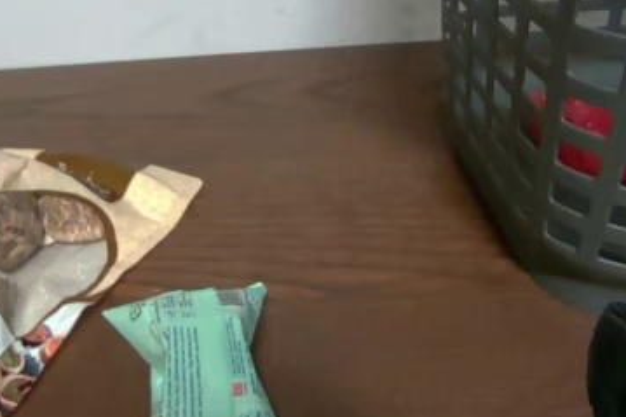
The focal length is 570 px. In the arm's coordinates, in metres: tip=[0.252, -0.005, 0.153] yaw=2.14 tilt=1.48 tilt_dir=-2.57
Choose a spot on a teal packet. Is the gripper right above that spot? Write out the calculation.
Teal packet: pixel (189, 328)
Spot straight below the gripper: below the image
Error right in the image ≈ -0.031 m
Error up in the image ≈ 0.107 m
Image right, in the arm's axes = (cos(yaw), sin(yaw)) = (cos(2.14), sin(2.14)) = (-0.539, 0.842)
Image up, in the arm's axes = (-sin(yaw), cos(yaw)) = (-0.842, -0.539)
Move = error right · image right + error up · image up = -0.031 · (-0.539, 0.842) + 0.107 · (-0.842, -0.539) = (-0.073, -0.084) m
Target = tip + move = (0.252, -0.005) + (-0.073, -0.084) = (0.179, -0.089) m
Distance to move = √((-0.073)² + (-0.084)²) = 0.111 m
Lined up (within 0.02 m)? 0.111 ≥ 0.02, so no
